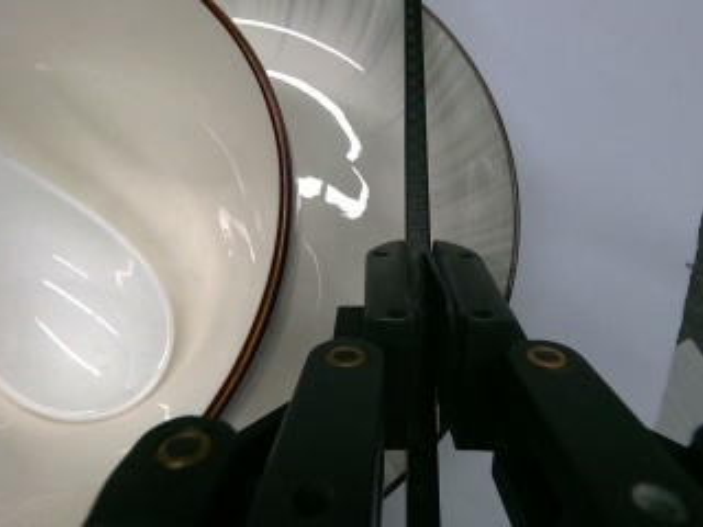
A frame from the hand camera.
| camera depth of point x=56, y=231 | 0.114 m. |
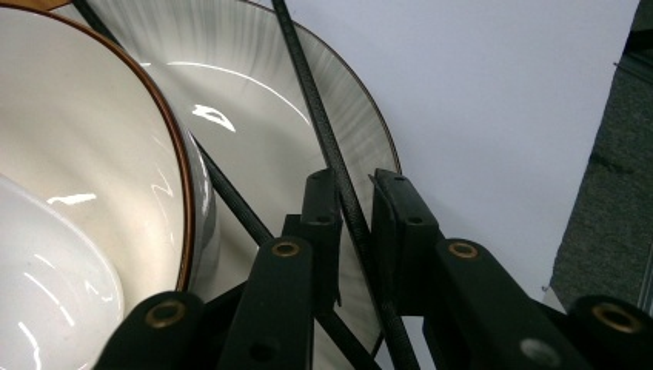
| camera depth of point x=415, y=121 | 0.154 m. |
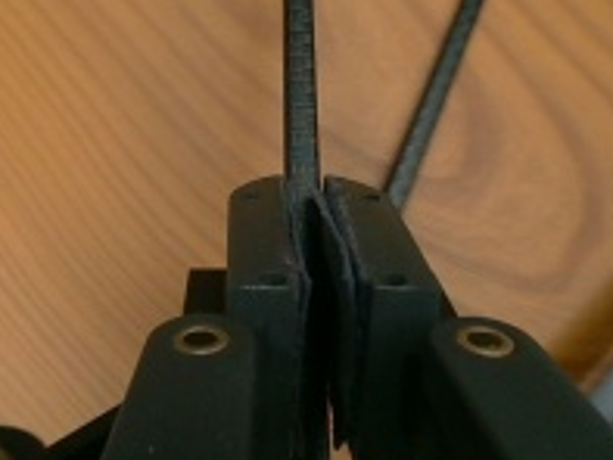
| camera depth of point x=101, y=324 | 0.136 m. |
